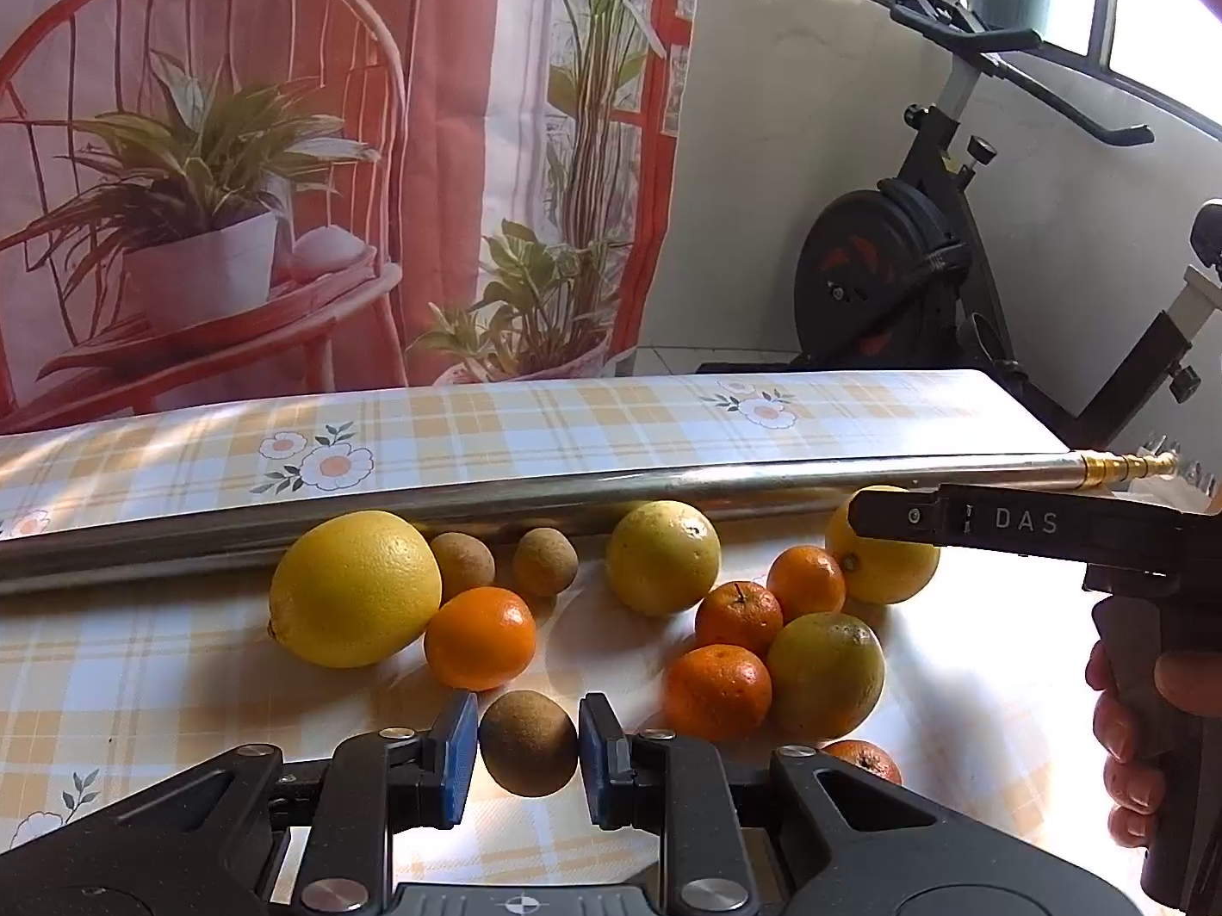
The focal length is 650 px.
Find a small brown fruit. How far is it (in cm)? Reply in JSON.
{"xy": [528, 742], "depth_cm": 13.6}
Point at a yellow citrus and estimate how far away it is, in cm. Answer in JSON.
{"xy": [663, 557], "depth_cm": 24.5}
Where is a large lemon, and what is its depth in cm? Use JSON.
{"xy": [356, 587], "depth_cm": 20.9}
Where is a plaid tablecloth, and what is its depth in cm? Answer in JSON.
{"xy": [63, 712], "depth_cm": 20.4}
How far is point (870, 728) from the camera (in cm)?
22.7
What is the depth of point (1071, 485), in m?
0.353
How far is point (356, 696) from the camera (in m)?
0.227
